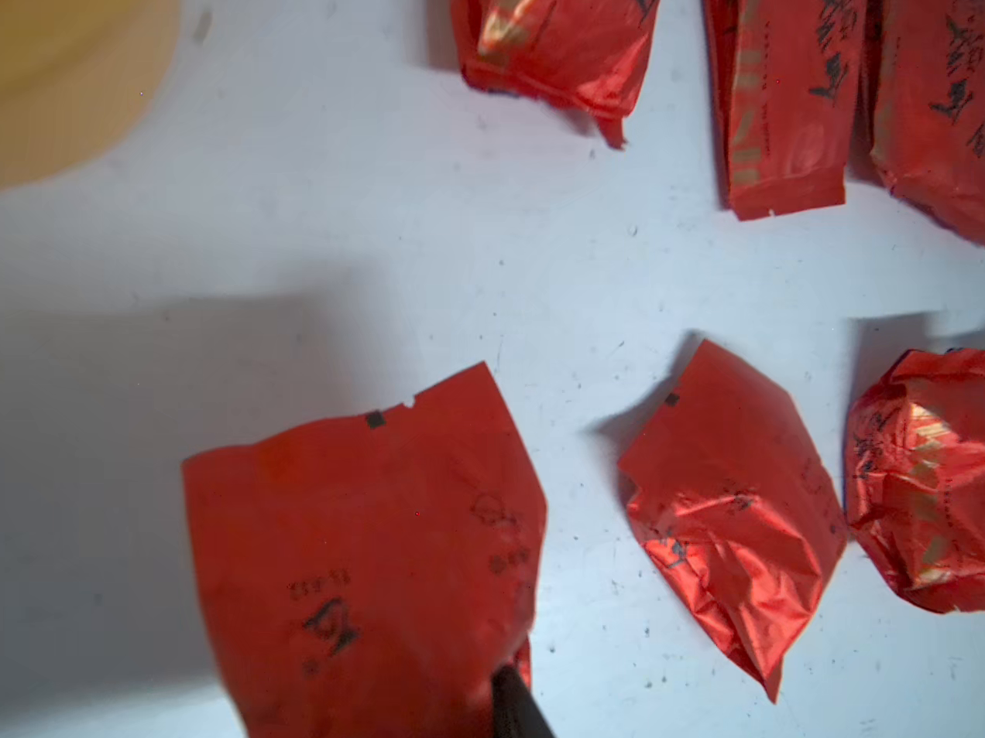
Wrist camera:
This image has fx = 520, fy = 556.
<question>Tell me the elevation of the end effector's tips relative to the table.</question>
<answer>around 1.6 inches</answer>
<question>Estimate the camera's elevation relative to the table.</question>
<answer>around 5.0 inches</answer>
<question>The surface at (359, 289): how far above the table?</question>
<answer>around 0.0 inches</answer>
